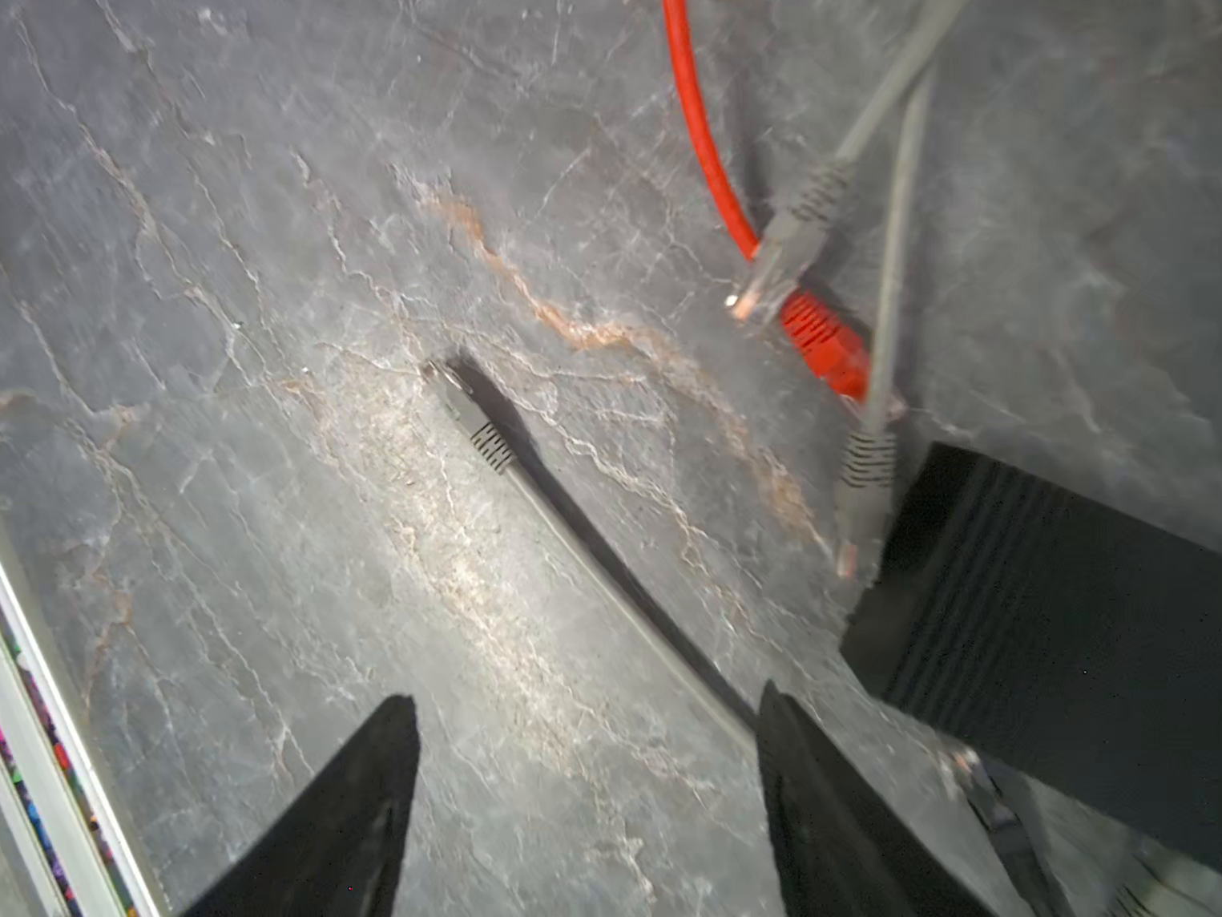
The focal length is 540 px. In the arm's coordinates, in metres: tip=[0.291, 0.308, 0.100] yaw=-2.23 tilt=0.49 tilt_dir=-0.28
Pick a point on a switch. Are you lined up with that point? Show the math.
Switch: at (1098, 637)
Where the gripper would land: (630, 574)
Offset right in the picture ≈ 0.120 m
Offset up in the picture ≈ -0.003 m
Picture right, in the arm's axes = (cos(yaw), sin(yaw)) = (cos(-2.23), sin(-2.23)) = (-0.612, -0.790)
Picture up, in the arm's axes = (-sin(yaw), cos(yaw)) = (0.790, -0.612)
Move = offset right × picture right + offset up × picture up = 0.120 × (-0.612, -0.790) + (-0.003) × (0.790, -0.612) = (-0.076, -0.093) m
Goal = tip + move = (0.291, 0.308) + (-0.076, -0.093) = (0.215, 0.215) m
Length of the move = √((-0.076)² + (-0.093)²) = 0.120 m
Lined up (within 0.02 m)? 0.120 ≥ 0.02, so no
